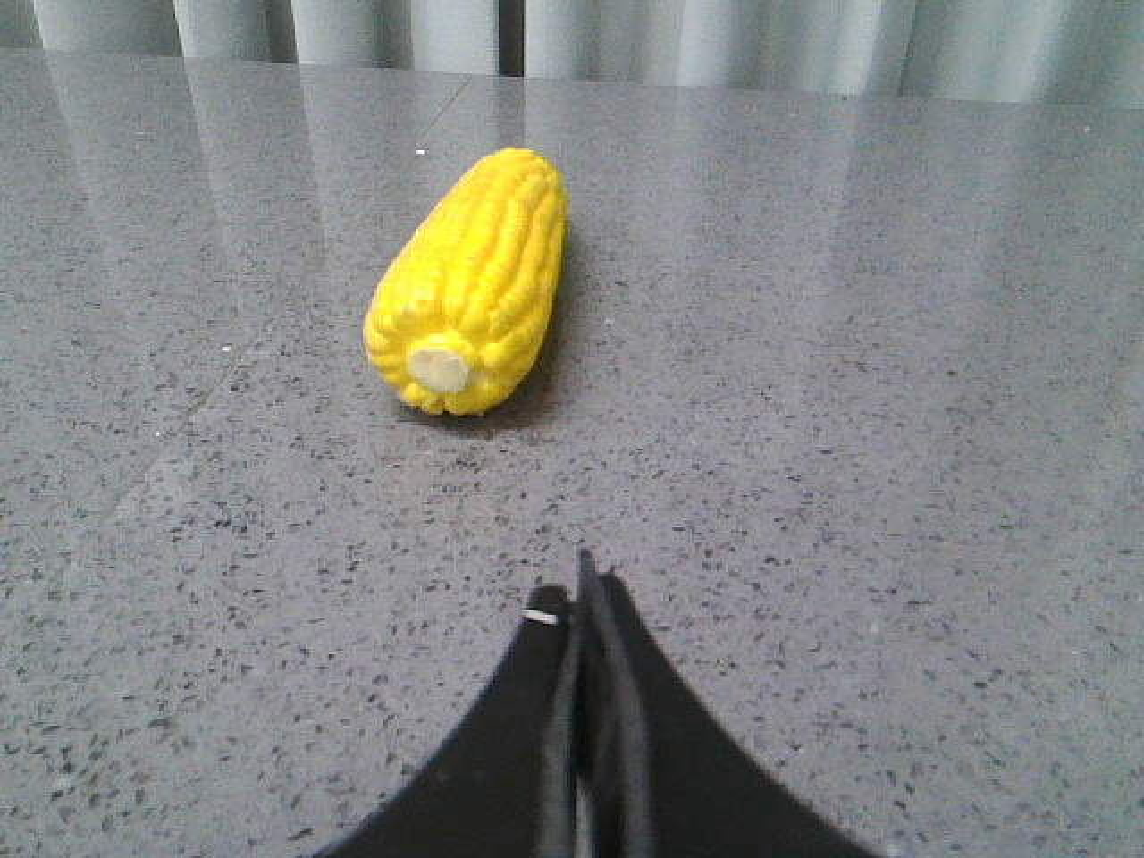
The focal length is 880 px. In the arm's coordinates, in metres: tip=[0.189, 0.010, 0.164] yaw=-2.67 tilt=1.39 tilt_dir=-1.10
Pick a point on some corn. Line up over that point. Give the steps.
Corn: at (472, 276)
Going straight down, the gripper lands: below the picture
Offset right in the picture ≈ -0.030 m
Offset up in the picture ≈ 0.146 m
Picture right, in the arm's axes = (cos(yaw), sin(yaw)) = (cos(-2.67), sin(-2.67)) = (-0.891, -0.454)
Picture up, in the arm's axes = (-sin(yaw), cos(yaw)) = (0.454, -0.891)
Move = offset right * picture right + offset up * picture up = -0.030 * (-0.891, -0.454) + 0.146 * (0.454, -0.891) = (0.093, -0.116) m
New position = tip + move = (0.189, 0.010) + (0.093, -0.116) = (0.282, -0.106) m
Distance to move = sqrt(0.093^2 + (-0.116)^2) = 0.149 m
Already lined up (within 0.02 m)? 0.149 >= 0.02, so no
